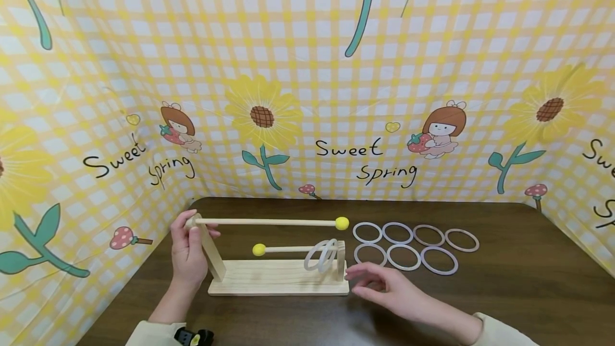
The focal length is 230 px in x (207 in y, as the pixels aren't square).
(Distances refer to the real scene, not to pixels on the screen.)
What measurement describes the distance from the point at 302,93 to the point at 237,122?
19.2 centimetres

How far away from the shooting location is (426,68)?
1.461ft

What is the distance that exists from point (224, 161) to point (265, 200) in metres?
0.196

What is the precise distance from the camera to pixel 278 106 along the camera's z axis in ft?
1.656

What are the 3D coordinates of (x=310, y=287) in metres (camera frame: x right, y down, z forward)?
(-0.014, 0.253, 0.467)

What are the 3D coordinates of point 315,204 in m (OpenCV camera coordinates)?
(-0.007, 0.107, 0.721)

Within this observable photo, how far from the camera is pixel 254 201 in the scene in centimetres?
73.9

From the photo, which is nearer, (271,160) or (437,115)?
(437,115)

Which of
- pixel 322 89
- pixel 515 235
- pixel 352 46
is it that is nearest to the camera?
pixel 352 46

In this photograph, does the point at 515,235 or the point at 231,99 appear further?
the point at 515,235

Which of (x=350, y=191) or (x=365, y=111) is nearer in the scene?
(x=365, y=111)

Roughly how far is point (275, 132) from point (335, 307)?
42.3 cm

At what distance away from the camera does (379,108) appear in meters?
0.492

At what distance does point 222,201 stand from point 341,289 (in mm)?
469

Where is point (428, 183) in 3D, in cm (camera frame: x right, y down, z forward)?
(30.8, 3.2, 64.9)

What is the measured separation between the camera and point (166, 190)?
0.646 m

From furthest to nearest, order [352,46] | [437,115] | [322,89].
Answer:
[437,115] > [322,89] > [352,46]

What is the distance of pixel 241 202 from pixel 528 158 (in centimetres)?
79.7

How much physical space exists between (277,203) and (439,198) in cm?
48.7

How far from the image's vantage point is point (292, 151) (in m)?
0.582

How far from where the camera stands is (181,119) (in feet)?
1.831

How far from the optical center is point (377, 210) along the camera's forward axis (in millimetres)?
677

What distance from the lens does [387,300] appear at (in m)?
0.346
